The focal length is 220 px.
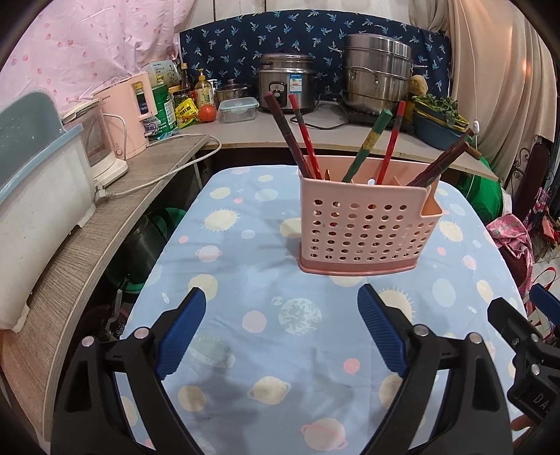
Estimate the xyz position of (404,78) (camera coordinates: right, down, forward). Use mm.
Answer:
(445, -532, 534)

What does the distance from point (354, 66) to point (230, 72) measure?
0.678m

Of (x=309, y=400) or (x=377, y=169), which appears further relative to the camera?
(x=377, y=169)

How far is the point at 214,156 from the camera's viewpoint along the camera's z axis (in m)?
0.690

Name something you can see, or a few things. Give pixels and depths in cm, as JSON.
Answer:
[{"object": "pink utensil basket", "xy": [369, 228], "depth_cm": 22.7}, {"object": "tablecloth", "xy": [245, 315], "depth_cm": 25.0}]

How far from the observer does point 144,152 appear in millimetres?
520

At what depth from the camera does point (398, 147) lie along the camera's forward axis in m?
0.552

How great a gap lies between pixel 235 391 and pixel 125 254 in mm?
453

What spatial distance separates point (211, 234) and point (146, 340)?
306mm

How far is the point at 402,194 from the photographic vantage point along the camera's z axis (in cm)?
19.0

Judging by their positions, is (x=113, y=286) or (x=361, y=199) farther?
(x=113, y=286)

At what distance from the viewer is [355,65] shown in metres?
0.564

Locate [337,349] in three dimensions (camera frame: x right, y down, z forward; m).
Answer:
(0.065, 0.139, 0.211)

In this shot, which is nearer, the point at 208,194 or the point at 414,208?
the point at 414,208

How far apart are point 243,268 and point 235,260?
0.061 feet

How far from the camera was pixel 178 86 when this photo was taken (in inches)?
31.16

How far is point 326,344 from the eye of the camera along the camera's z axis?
217mm

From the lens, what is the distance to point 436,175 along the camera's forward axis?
0.551 ft
